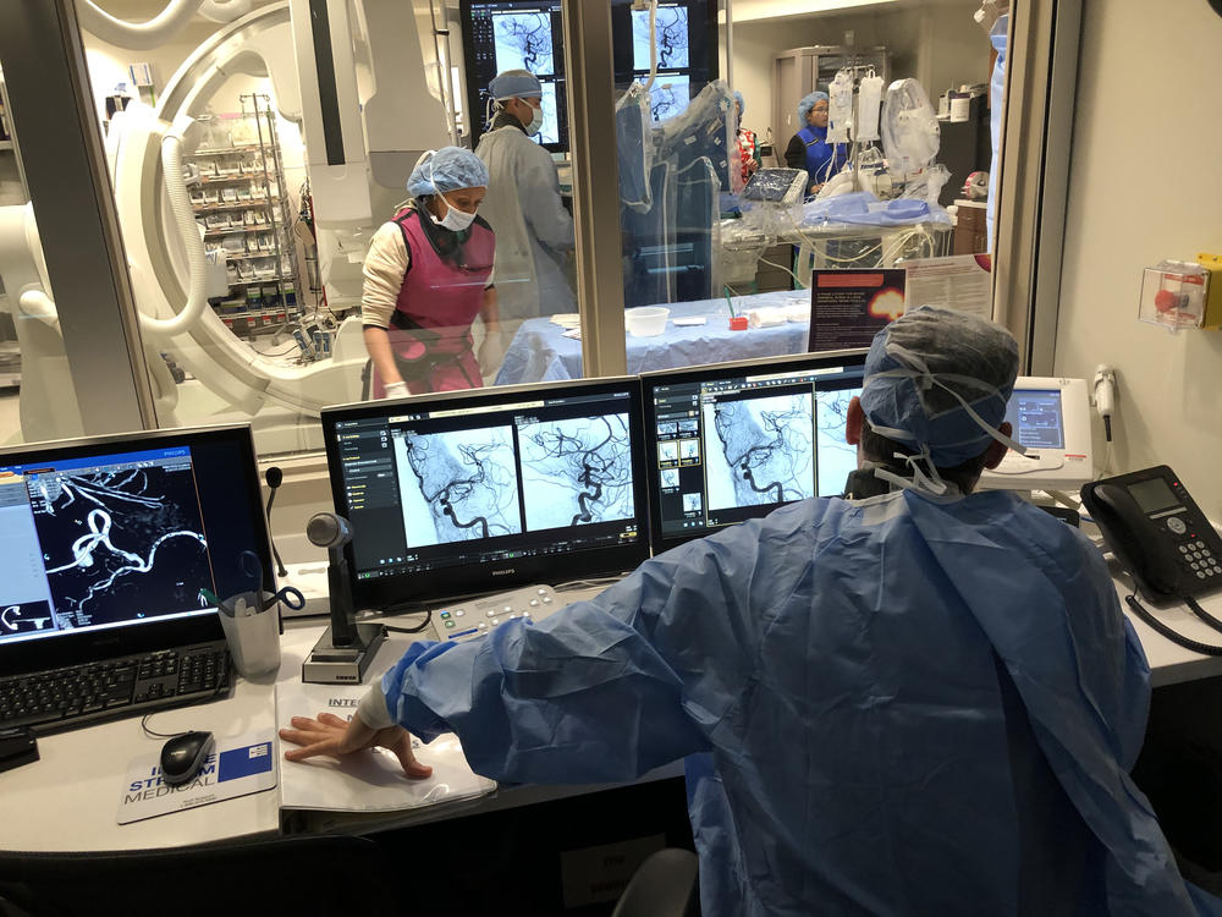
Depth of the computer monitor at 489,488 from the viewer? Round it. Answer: 6 ft
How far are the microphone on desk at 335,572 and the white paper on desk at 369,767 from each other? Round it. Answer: 1 ft
